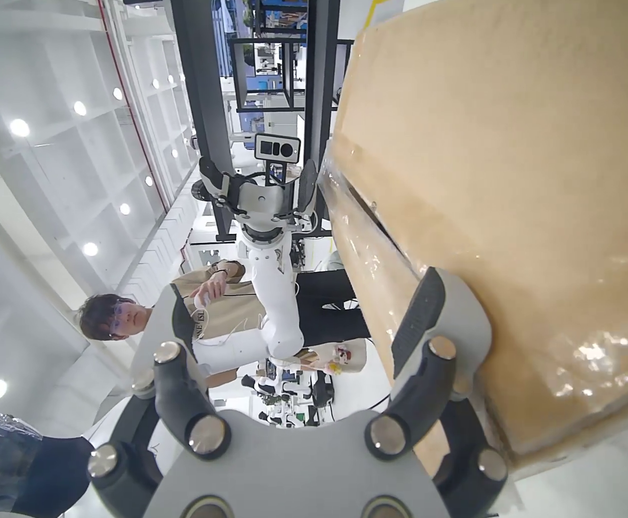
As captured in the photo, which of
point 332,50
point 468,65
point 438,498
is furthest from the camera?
point 332,50

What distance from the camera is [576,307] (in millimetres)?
62

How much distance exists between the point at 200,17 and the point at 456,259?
883mm

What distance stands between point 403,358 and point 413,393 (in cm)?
1.9

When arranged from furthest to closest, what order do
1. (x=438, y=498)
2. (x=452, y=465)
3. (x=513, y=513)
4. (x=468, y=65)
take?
(x=513, y=513) > (x=468, y=65) > (x=452, y=465) > (x=438, y=498)

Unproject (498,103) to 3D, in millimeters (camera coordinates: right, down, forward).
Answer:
(73, -61, 90)

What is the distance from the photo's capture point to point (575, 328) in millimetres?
62

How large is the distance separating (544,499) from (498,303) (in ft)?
0.992

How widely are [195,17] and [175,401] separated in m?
0.842

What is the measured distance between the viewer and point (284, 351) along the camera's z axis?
0.662m

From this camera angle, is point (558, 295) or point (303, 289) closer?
point (558, 295)

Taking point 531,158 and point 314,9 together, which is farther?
point 314,9

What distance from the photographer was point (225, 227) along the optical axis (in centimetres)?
80.8

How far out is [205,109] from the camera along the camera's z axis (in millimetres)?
623

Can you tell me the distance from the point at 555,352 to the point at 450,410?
3.6 centimetres

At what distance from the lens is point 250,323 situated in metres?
0.972

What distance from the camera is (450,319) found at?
7.7cm

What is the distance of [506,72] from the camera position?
0.086 m

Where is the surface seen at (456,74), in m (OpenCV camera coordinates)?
(0.068, -0.088, 0.110)

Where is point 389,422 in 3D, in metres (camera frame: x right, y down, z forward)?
(0.018, 0.040, 0.057)

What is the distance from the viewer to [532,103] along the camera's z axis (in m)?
0.076

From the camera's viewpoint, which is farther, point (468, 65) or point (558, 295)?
point (468, 65)

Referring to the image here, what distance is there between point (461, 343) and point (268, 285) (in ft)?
1.527
